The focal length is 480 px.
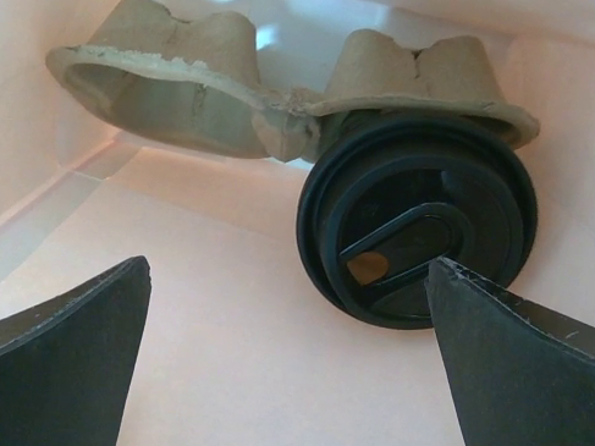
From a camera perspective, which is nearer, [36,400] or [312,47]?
[36,400]

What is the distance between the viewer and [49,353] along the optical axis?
88 mm

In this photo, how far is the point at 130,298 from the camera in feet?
0.425

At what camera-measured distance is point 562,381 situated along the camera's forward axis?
7.6 centimetres

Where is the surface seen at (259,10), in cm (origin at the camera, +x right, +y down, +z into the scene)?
(-2.1, -11.6, 25.6)

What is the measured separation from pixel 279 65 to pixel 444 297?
0.182 meters

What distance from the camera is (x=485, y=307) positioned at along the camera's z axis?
10.6cm

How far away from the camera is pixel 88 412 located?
104 mm

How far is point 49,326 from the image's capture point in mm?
89

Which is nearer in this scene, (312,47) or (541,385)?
(541,385)

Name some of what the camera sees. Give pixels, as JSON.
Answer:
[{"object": "rough moulded-pulp carrier", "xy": [175, 72]}, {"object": "takeout coffee", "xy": [419, 220]}]

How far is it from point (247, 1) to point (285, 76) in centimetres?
4.5

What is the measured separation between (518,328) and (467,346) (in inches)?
1.12

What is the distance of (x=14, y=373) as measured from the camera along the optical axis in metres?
0.077

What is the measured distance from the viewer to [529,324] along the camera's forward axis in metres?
0.091

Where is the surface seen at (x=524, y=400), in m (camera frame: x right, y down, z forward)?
(0.042, 0.033, 0.089)

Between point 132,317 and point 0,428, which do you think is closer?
point 0,428

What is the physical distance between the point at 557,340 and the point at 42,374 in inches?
3.59
